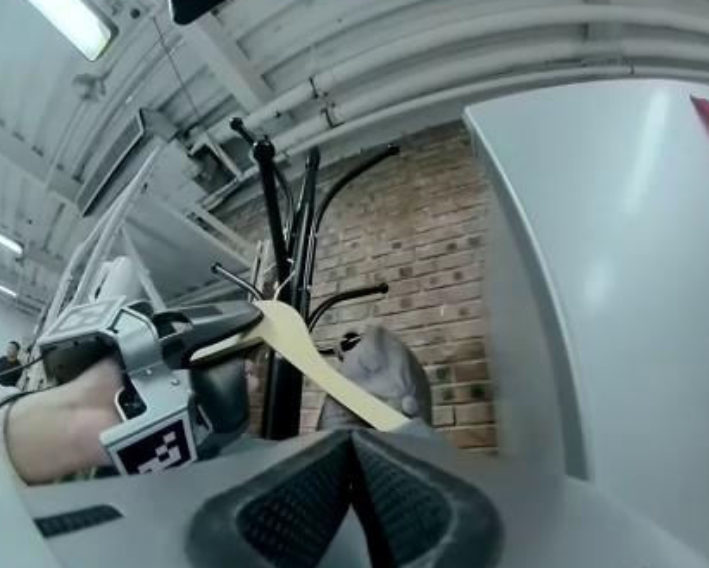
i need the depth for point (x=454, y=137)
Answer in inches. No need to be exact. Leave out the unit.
43
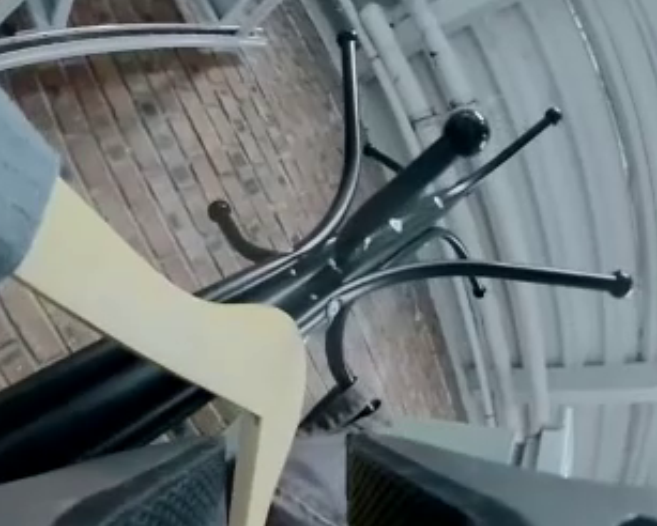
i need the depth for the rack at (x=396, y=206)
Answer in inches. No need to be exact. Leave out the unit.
7
